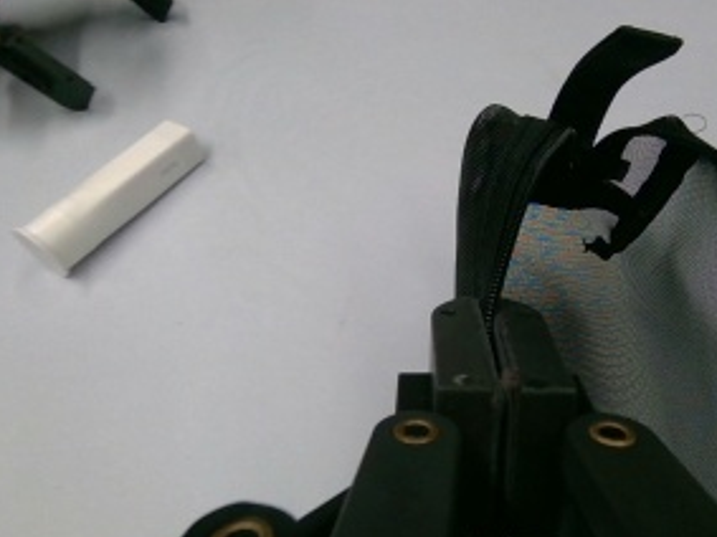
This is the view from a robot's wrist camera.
Report the longest visible dimension of the eraser. Report lengths in m.
Answer: 0.088
Depth to the eraser, please. Report lengths in m.
Answer: 0.248
